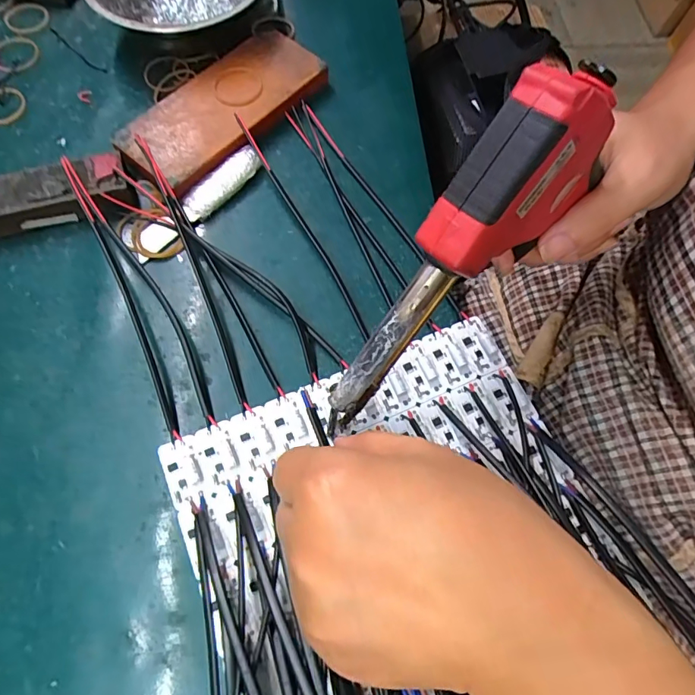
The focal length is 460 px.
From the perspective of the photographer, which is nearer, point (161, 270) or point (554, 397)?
point (161, 270)

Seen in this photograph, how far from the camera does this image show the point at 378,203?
0.31 metres

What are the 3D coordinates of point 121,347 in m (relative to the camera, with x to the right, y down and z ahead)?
(-0.130, 0.000, 0.266)

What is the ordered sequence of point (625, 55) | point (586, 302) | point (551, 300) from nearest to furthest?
1. point (586, 302)
2. point (551, 300)
3. point (625, 55)

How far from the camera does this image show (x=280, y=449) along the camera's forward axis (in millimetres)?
249

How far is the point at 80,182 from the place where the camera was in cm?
28.2

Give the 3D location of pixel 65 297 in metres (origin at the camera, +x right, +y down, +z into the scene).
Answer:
(-0.170, -0.030, 0.279)

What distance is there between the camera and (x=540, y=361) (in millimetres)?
331

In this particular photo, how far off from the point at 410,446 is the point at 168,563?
138 mm

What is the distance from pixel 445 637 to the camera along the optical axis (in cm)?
13.9

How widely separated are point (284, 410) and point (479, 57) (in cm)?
57.7

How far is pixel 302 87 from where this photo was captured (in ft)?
1.06

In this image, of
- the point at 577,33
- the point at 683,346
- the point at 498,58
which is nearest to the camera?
the point at 683,346

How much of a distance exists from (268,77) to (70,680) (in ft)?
1.20

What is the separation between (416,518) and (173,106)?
0.999 feet

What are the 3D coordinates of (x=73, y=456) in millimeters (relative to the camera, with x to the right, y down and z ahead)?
(-145, 58, 244)

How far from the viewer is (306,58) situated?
33.0 centimetres

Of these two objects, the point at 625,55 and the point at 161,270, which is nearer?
the point at 161,270

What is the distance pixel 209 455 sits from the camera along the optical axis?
0.25m

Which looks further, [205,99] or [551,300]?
[551,300]

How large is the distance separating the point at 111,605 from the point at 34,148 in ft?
0.96

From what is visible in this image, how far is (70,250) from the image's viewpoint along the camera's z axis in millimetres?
289

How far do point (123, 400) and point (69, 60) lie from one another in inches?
10.62
